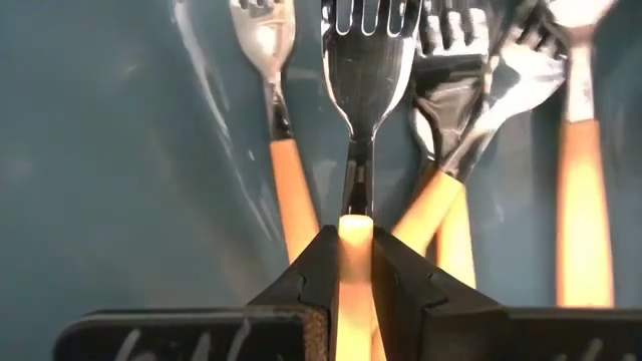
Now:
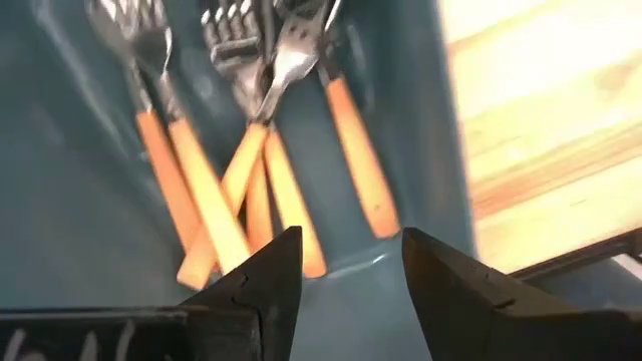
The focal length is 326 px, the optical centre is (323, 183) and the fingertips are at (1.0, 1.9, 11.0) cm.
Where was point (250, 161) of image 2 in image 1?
[430, 227]
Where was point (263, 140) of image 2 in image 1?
[451, 201]
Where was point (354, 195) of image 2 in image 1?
[551, 287]
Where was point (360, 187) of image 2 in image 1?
[565, 280]
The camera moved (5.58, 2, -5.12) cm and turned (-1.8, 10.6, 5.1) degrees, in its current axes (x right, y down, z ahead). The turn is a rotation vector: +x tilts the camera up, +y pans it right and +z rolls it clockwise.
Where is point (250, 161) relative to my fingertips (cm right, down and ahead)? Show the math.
In image 1: (430, 227)
Lens distortion: small
Corrected for the turn = (430, 227) rotated by (1.8, -10.6, -5.1) degrees = (369, 208)
Parallax in x = 369 - 250 = 119 px
Pixels from centre = 369 - 323 = 46 px
Depth = (focal length * move right - pixels from centre * move ahead) / parallax = (326 * 5.58 - 46 * (-5.12)) / 119 = (1819.08 - (-235.52)) / 119 = 2054.6 / 119 = 17.3 cm
Right of the camera = (x - centre x) * depth / focal length = (250 - 323) * 17.3 / 326 = -3.9 cm
Down from the camera = (y - centre y) * depth / focal length = (161 - 183) * 17.3 / 326 = -1.2 cm
From the fingertips = (right, down, depth) - fingertips = (-3.9, -1.2, 17.3) - (1.0, 1.9, 11.0) = (-4.9, -3.1, 6.3) cm
Between the fingers? no
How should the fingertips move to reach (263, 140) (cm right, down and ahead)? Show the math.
In image 1: (451, 201)
Lens distortion: small
Corrected for the turn = (451, 201) rotated by (1.8, -10.6, -5.1) degrees = (386, 182)
Parallax in x = 386 - 263 = 123 px
Pixels from centre = 386 - 323 = 63 px
Depth = (focal length * move right - pixels from centre * move ahead) / parallax = (326 * 5.58 - 63 * (-5.12)) / 123 = (1819.08 - (-322.56)) / 123 = 2141.64 / 123 = 17.4 cm
Right of the camera = (x - centre x) * depth / focal length = (263 - 323) * 17.4 / 326 = -3.2 cm
Down from the camera = (y - centre y) * depth / focal length = (140 - 183) * 17.4 / 326 = -2.3 cm
From the fingertips = (right, down, depth) - fingertips = (-3.2, -2.3, 17.4) - (1.0, 1.9, 11.0) = (-4.2, -4.2, 6.4) cm
Between the fingers? no
